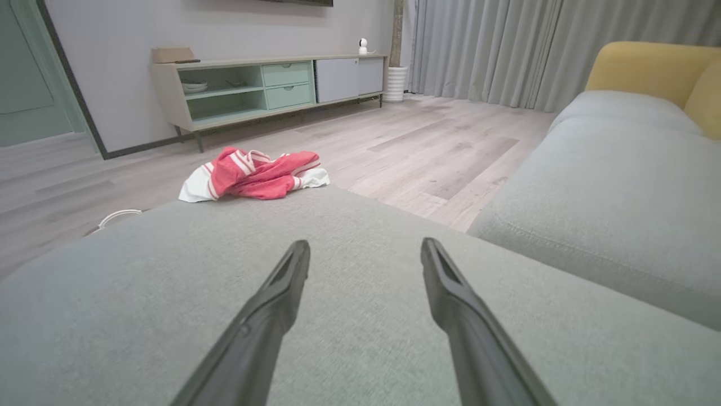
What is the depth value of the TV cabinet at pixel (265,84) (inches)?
75.2
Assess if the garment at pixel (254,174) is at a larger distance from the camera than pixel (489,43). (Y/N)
N
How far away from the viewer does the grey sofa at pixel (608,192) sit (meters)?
0.508
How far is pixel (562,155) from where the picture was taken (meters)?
0.697
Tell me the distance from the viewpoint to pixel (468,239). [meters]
0.382
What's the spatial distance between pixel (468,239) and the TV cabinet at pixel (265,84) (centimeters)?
200.1
